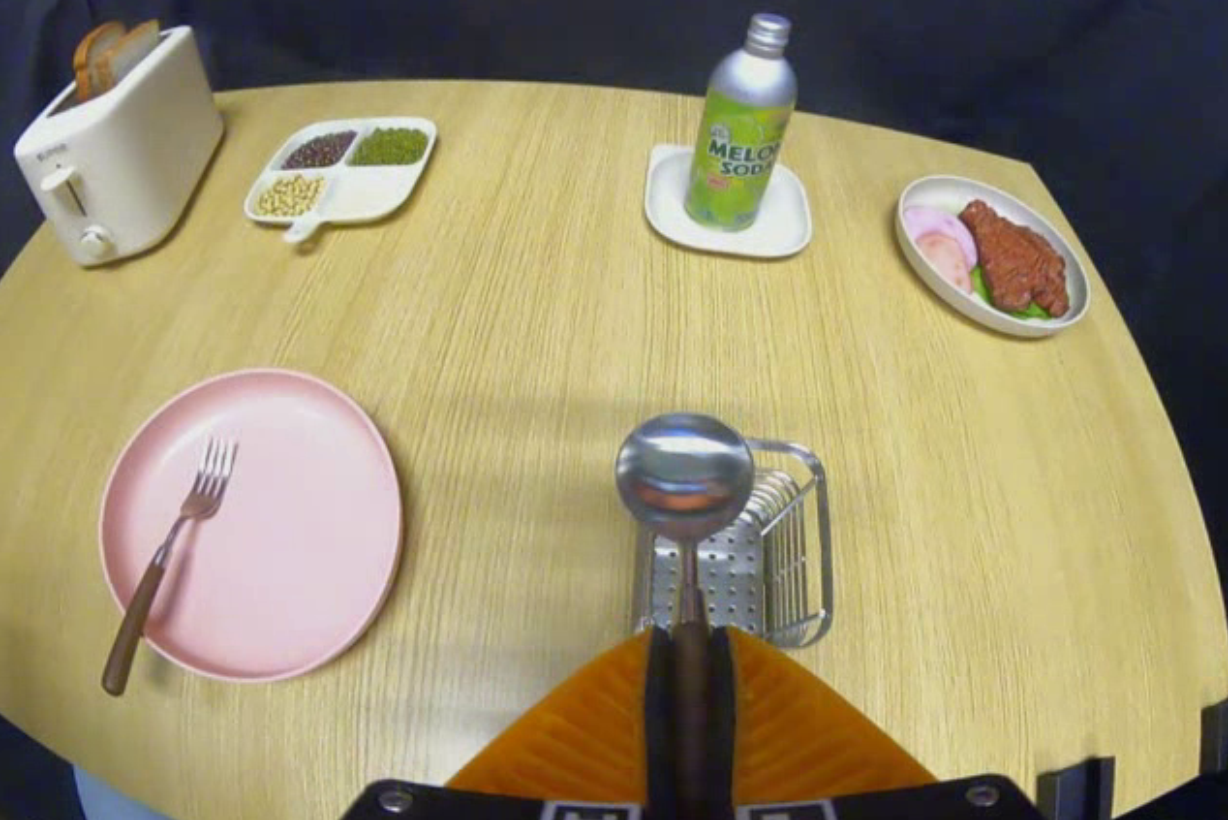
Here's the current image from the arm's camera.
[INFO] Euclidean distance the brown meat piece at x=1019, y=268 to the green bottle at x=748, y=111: 269 mm
